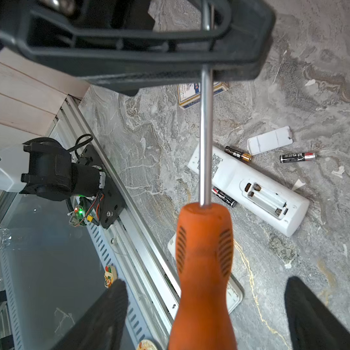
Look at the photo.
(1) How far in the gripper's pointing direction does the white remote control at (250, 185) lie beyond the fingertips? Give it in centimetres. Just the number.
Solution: 18.6
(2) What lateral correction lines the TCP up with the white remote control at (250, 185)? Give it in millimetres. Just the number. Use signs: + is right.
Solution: 65
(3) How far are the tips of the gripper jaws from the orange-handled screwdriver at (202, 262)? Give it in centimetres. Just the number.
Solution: 2.6
